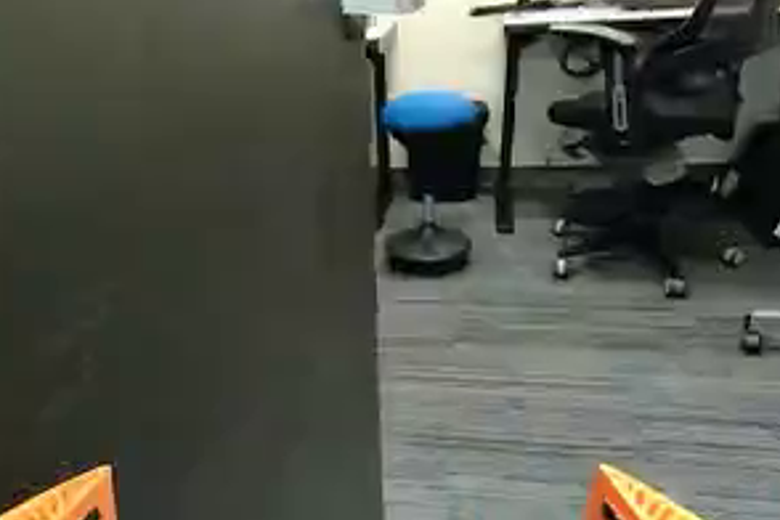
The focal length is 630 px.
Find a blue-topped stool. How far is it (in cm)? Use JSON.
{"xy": [436, 126], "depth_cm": 197.9}
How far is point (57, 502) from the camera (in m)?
0.160
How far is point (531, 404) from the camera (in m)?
1.610
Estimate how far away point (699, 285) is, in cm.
208.6
